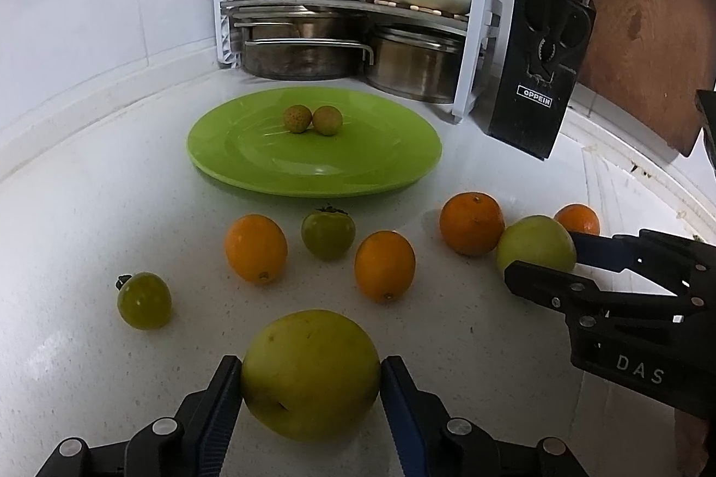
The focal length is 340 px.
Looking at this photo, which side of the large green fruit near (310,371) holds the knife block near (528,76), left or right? right
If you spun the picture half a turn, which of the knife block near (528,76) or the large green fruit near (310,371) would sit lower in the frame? the knife block
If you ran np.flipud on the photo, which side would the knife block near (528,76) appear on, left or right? right
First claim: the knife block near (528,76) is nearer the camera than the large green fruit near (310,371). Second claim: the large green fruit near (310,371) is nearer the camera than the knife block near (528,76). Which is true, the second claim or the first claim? the second claim
